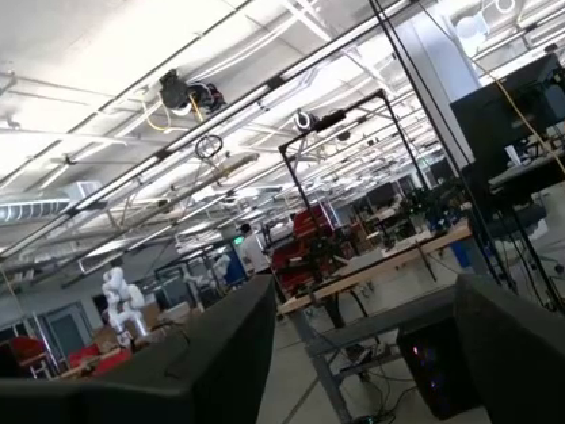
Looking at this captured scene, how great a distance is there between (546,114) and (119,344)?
125.56 inches

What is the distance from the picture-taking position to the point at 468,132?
247.6 cm

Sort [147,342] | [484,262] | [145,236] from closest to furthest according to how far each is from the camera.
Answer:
1. [484,262]
2. [147,342]
3. [145,236]

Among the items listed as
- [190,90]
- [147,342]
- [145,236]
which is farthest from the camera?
[145,236]

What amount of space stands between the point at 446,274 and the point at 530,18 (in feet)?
10.838

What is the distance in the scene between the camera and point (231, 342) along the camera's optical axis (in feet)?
0.232

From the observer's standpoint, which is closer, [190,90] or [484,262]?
[484,262]

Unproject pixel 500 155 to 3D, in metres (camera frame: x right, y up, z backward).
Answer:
(1.258, 0.328, -2.408)

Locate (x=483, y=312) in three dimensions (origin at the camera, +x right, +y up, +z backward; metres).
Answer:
(0.041, -0.021, -0.086)

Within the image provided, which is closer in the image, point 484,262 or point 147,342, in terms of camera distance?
point 484,262

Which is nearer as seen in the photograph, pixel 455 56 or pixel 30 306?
pixel 455 56

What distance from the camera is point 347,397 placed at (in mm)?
2984

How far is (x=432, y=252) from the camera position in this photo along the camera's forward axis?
248.9 cm

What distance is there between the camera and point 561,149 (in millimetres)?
2190

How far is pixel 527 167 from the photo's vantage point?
221.8 centimetres

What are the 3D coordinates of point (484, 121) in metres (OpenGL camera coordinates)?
(1.171, 0.526, -2.433)

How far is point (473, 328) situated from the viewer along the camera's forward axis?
90 mm

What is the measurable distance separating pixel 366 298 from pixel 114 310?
6.054ft

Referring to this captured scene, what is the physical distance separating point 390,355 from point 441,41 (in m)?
2.809

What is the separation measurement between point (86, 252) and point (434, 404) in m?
4.236

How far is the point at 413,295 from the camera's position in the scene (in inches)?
102.57

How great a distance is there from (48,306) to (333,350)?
4.012m

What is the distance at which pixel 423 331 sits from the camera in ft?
7.331
